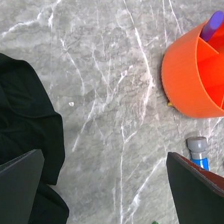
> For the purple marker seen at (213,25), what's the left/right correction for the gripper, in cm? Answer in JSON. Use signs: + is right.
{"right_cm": 12.9}
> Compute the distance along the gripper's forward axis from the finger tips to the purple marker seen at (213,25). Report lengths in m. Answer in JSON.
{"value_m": 0.195}
